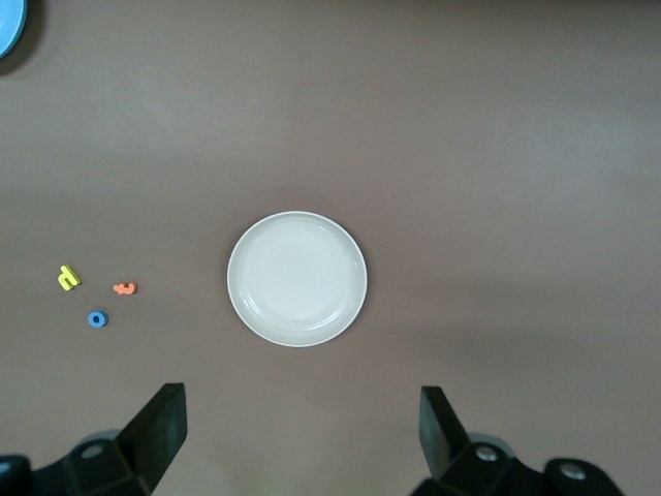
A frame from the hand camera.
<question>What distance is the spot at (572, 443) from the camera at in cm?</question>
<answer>62.9 centimetres</answer>
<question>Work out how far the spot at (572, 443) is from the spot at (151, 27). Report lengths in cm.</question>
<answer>88.0 centimetres</answer>
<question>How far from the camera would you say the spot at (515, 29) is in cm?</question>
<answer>52.9 centimetres</answer>
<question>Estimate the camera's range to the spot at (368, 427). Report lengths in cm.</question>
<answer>63.3 centimetres</answer>
